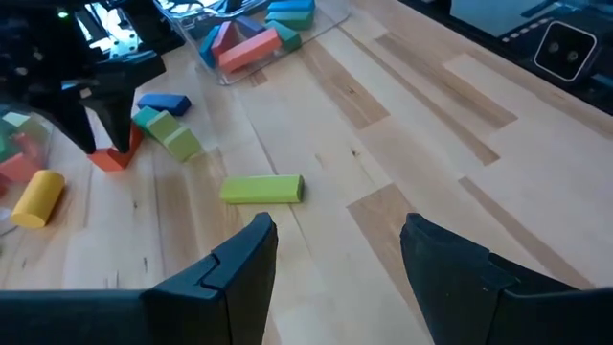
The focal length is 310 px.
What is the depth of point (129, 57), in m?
0.276
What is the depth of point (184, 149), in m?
0.341
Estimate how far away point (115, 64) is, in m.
0.269
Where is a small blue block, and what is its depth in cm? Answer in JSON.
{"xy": [175, 103], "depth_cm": 39.2}
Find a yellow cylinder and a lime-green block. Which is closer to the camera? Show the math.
Yellow cylinder: pixel (34, 206), depth ≈ 32.4 cm
Lime-green block: pixel (256, 190), depth ≈ 27.9 cm
Compare the depths: 27.9 < 32.4
Closer: lime-green block
